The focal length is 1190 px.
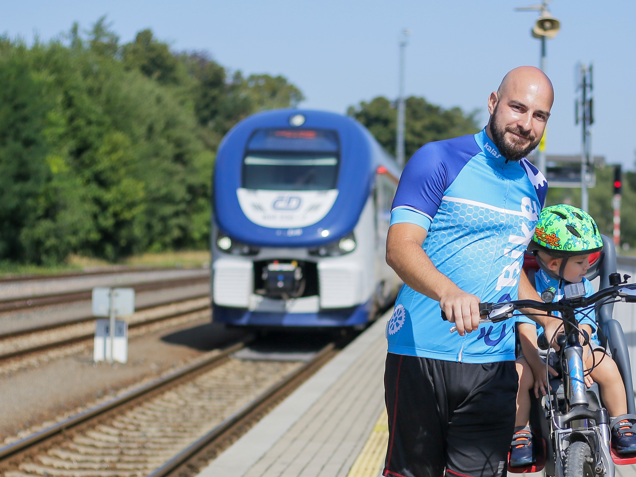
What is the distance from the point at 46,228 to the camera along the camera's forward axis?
44.0 m

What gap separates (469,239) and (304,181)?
14.4 metres

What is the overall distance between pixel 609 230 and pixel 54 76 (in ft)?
120

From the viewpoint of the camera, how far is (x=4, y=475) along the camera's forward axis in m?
8.68

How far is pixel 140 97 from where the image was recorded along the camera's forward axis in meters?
59.9

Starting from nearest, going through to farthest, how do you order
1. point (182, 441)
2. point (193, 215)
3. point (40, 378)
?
point (182, 441), point (40, 378), point (193, 215)

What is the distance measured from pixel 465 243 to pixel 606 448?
0.83 metres

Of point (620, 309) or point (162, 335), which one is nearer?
point (620, 309)

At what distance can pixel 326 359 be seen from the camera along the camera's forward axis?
17.3 metres

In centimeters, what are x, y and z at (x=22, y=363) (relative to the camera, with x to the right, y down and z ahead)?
(-376, 162, 1572)

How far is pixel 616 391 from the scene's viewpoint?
4949 mm

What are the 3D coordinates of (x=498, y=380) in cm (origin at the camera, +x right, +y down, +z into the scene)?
(60, 47, 392)

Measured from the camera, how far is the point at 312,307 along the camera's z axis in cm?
1807

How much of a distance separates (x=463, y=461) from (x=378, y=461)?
176 inches

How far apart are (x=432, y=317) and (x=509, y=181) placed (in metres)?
0.52

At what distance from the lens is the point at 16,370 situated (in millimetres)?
14981

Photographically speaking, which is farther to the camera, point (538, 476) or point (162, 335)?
point (162, 335)

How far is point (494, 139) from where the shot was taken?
153 inches

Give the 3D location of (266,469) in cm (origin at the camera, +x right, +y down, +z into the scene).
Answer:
(-35, 156, 805)

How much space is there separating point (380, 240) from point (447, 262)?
650 inches

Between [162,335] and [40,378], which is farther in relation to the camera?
[162,335]

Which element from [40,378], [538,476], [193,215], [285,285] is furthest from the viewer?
[193,215]

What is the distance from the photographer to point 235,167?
18.5 m
